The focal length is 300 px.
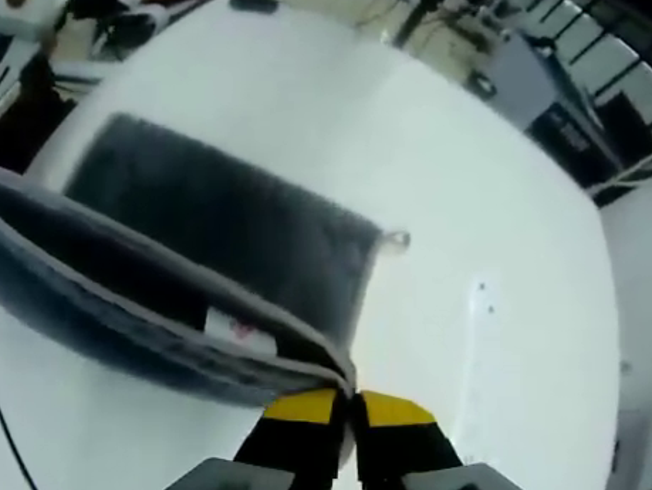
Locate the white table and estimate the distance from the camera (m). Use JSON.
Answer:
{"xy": [477, 183], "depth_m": 0.425}

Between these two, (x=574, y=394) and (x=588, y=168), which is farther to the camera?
(x=588, y=168)

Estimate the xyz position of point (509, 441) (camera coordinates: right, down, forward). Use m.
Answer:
(0.232, 0.250, 0.271)

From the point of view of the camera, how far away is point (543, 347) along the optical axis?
13.73 inches

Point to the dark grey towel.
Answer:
[193,254]

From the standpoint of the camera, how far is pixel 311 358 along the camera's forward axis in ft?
0.377

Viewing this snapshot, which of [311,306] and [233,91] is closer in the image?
[311,306]

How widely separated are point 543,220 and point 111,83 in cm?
75.1

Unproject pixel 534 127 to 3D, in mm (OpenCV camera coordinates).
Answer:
(1455, -849, 1629)

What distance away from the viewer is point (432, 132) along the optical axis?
0.434 meters

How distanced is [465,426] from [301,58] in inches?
21.55

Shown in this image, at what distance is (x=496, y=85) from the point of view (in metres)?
2.011

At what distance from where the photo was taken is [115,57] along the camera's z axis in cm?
42.4

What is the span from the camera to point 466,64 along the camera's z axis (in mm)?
2408

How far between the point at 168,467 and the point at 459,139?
1.909 feet

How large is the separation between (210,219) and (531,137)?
2.295m

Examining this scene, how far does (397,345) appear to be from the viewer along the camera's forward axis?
0.277 m

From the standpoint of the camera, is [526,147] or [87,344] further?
[526,147]

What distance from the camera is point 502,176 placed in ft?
1.527
